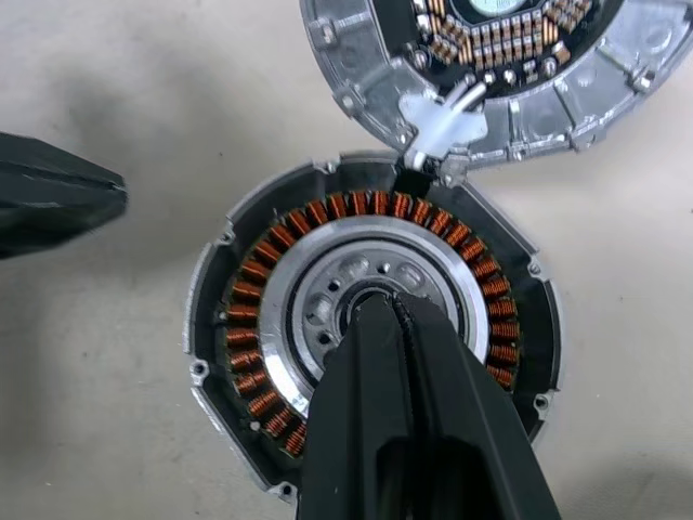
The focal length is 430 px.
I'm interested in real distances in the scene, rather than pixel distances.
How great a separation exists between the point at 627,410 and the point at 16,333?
0.188 m

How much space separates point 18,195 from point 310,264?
65 mm

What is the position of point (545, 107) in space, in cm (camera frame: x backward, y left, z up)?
(-11.0, -5.2, 3.9)

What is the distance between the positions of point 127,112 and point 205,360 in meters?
0.105

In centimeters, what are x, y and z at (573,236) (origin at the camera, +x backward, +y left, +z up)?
(-15.0, -8.1, 0.8)

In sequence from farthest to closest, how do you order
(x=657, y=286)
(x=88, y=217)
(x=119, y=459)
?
(x=657, y=286) > (x=119, y=459) > (x=88, y=217)

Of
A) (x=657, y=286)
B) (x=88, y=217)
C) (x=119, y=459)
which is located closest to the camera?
(x=88, y=217)

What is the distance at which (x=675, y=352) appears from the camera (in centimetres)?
13.8

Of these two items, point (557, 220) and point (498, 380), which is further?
point (557, 220)

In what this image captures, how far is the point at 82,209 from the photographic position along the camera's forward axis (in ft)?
0.295

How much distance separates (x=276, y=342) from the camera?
109 millimetres

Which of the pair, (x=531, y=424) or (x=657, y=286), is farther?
(x=657, y=286)

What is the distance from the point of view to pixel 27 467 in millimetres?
118

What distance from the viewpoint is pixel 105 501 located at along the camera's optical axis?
11.6 centimetres

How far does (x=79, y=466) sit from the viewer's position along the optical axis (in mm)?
119

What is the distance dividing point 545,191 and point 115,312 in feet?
0.494

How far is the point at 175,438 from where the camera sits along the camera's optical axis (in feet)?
0.401

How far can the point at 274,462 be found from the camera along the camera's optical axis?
0.325ft

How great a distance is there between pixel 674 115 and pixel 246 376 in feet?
0.614

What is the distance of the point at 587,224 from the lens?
15.1cm

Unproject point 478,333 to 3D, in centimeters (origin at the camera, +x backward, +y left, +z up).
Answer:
(-11.2, -3.5, -1.9)

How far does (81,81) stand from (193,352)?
0.124 metres

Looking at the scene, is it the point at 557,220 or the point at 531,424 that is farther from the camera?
the point at 557,220
